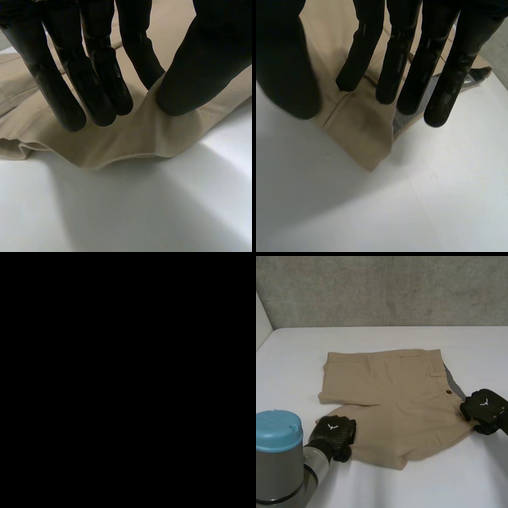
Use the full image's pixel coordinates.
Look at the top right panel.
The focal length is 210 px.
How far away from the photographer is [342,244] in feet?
0.682

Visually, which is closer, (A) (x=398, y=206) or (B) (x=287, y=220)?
(B) (x=287, y=220)

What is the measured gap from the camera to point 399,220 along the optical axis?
0.247 m

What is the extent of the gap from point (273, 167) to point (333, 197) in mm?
71

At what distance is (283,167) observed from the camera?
0.710ft

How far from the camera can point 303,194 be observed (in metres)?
0.213

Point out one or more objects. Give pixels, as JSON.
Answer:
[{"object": "shorts", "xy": [357, 126]}]

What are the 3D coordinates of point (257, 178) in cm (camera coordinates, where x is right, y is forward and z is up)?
(-12.5, 20.1, -5.3)

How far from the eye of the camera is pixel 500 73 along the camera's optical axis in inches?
23.08

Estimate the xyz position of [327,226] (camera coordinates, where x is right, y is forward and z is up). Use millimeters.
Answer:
(-56, 210, -103)

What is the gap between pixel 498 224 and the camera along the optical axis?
0.316 m

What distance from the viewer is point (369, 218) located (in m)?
0.233

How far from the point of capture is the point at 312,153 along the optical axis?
0.776 feet

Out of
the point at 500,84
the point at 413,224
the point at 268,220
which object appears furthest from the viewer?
the point at 500,84

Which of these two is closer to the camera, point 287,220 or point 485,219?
point 287,220

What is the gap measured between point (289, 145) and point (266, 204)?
6.5 centimetres

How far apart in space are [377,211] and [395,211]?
24 mm

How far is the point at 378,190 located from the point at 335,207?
0.056m
